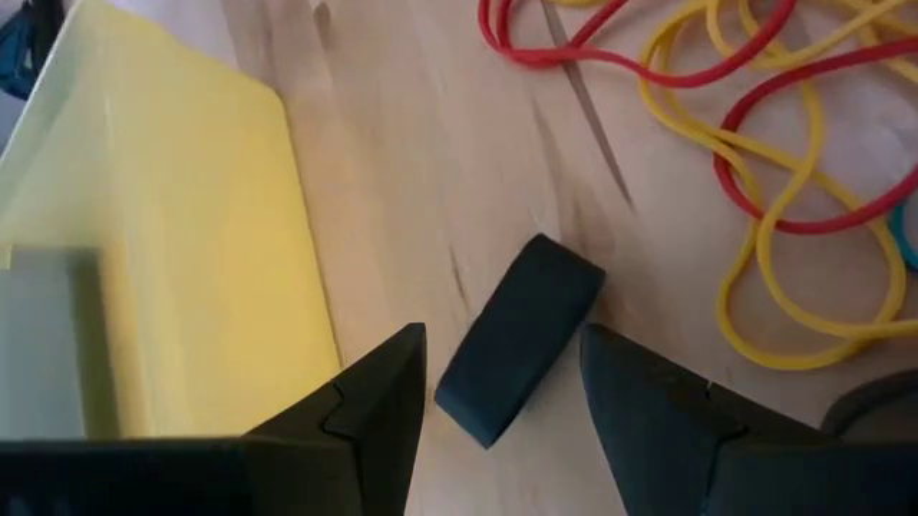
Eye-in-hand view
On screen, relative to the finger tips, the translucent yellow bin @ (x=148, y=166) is higher.
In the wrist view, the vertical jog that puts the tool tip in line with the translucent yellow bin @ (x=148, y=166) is 35 mm up.
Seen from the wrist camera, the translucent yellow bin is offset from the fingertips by 105 mm to the left.
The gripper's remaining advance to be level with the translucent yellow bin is 43 mm.
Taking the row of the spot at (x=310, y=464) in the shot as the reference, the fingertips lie above it.
